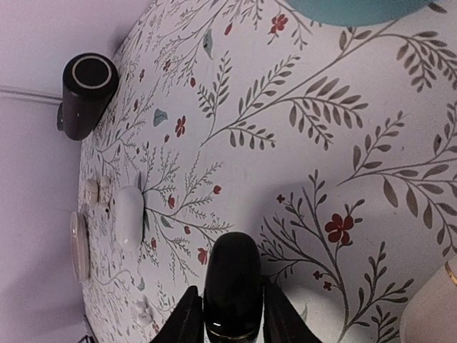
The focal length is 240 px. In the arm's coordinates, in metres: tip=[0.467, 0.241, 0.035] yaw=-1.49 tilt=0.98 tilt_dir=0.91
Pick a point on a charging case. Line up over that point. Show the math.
Charging case: at (232, 275)
Where the gripper would land: (232, 294)
Error right in the image ≈ 0.010 m
Error up in the image ≈ 0.012 m
Image right, in the arm's axes = (cos(yaw), sin(yaw)) = (cos(-1.49), sin(-1.49)) = (0.081, -0.997)
Image up, in the arm's axes = (-sin(yaw), cos(yaw)) = (0.997, 0.081)
Move = error right × image right + error up × image up = 0.010 × (0.081, -0.997) + 0.012 × (0.997, 0.081) = (0.013, -0.009) m
Goal = tip + move = (0.467, 0.241) + (0.013, -0.009) = (0.480, 0.232) m
Length of the move = √(0.013² + (-0.009)²) = 0.016 m
Lined up to begin with (within 0.02 m)? 0.016 < 0.02, so yes
